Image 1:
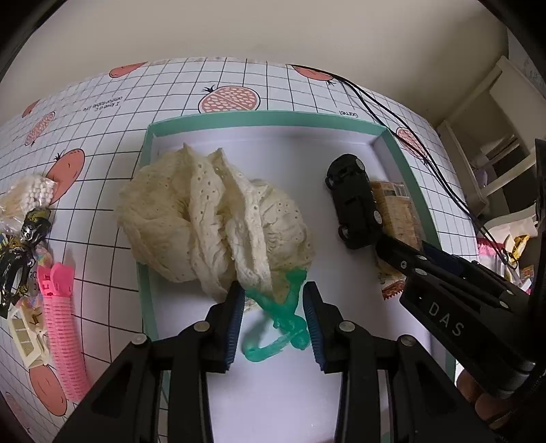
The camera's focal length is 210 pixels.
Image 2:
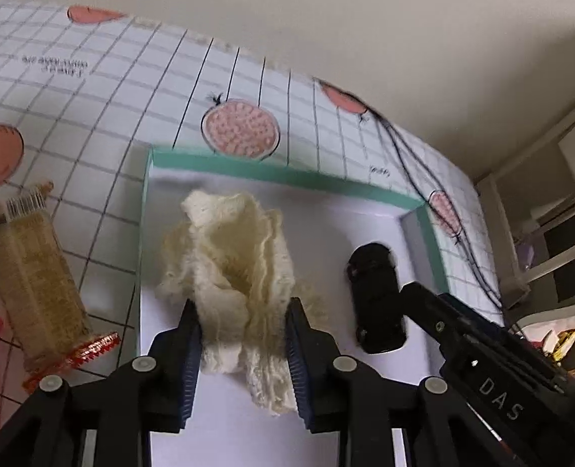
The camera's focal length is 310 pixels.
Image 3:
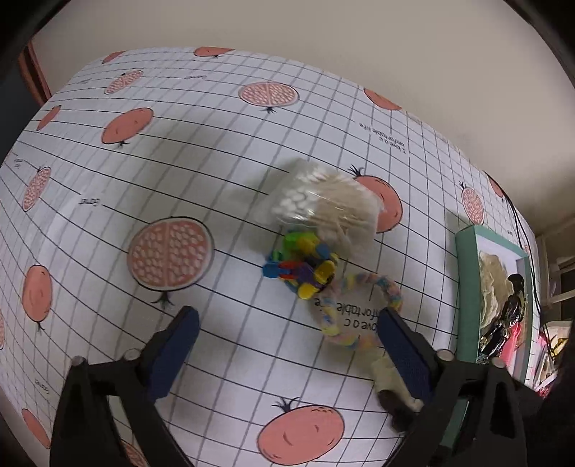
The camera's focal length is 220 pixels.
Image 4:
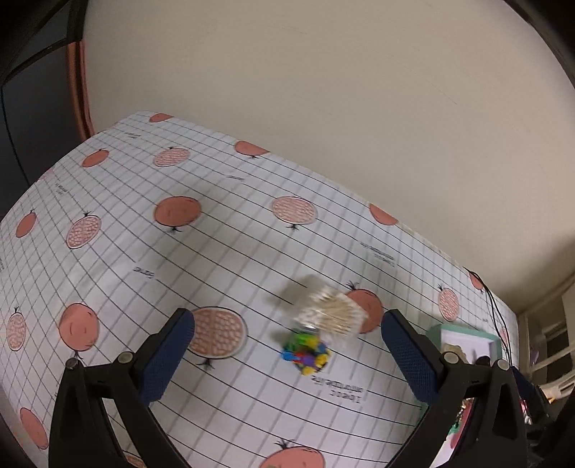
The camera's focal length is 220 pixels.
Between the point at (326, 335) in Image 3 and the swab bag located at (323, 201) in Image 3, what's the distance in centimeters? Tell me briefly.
Somewhere around 8.5cm.
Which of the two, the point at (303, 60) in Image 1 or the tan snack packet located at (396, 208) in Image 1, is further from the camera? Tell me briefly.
The point at (303, 60) in Image 1 is more distant.
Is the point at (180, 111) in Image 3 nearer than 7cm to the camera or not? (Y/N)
N
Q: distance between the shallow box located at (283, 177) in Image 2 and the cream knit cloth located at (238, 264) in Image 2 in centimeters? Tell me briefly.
roughly 7.6cm
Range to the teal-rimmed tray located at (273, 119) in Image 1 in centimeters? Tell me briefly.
The teal-rimmed tray located at (273, 119) in Image 1 sits about 14.4cm away.
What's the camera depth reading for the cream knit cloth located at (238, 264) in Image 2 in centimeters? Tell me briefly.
12.4cm from the camera.
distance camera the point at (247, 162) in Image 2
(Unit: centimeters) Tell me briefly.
Close to 16.5cm.
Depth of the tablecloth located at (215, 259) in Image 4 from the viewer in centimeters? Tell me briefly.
It's 23.7cm away.
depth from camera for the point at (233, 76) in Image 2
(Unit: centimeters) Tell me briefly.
I'd estimate 22.8cm.
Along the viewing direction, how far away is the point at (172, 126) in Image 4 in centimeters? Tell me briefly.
That's 37.4cm.
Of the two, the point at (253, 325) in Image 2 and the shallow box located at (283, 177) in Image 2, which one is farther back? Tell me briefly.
The shallow box located at (283, 177) in Image 2 is more distant.
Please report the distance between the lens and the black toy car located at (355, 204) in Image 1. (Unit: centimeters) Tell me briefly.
I'd estimate 13.0cm.
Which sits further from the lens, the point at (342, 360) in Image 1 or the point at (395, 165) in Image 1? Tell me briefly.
Probably the point at (395, 165) in Image 1.
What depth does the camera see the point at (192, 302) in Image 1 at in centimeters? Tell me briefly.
I'd say 11.1cm.
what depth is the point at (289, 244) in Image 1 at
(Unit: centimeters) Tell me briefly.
About 11.1cm from the camera.
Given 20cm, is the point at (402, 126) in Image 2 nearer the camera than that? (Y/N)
N
